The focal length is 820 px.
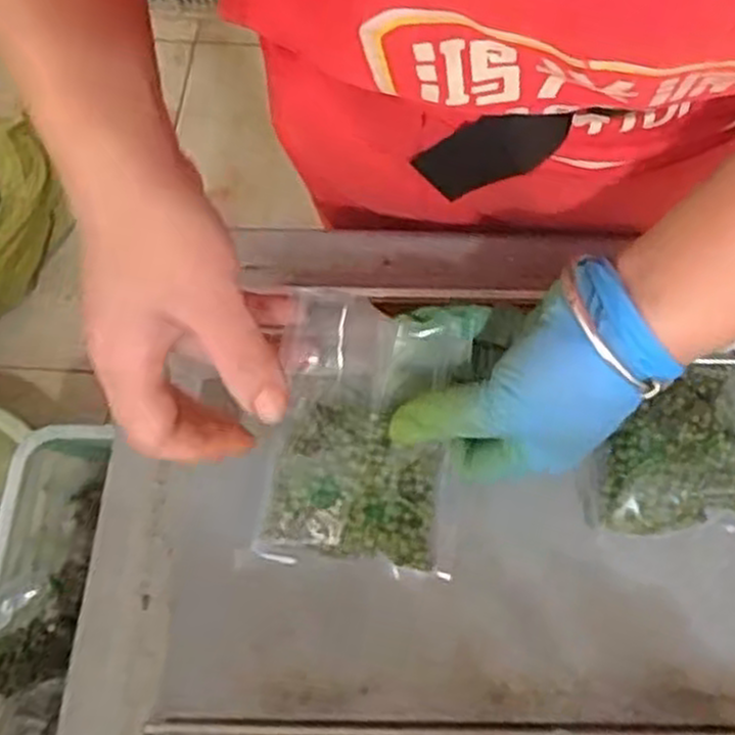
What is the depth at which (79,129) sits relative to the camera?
32.6 centimetres

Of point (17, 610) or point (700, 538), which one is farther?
point (17, 610)

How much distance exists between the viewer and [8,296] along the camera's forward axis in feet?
4.46

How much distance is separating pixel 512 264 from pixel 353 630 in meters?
0.21

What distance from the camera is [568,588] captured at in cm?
40.9

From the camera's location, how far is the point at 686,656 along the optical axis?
0.40 m

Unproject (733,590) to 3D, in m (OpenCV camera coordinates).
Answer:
(0.182, 0.108, 0.395)

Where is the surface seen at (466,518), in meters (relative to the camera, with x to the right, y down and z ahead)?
(0.054, 0.072, 0.421)

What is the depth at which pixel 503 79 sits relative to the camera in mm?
280

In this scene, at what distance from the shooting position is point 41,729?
3.432 ft

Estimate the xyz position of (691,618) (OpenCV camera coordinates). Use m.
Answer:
(0.160, 0.120, 0.397)

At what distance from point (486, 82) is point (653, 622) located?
0.895ft

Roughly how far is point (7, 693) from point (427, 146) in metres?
0.83

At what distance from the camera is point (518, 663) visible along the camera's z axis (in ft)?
1.34

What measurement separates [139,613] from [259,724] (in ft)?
0.29

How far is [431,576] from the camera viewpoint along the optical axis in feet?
1.37

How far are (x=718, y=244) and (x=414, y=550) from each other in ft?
0.68

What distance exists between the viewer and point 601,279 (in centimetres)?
32.7

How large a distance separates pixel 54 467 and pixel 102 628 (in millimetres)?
679
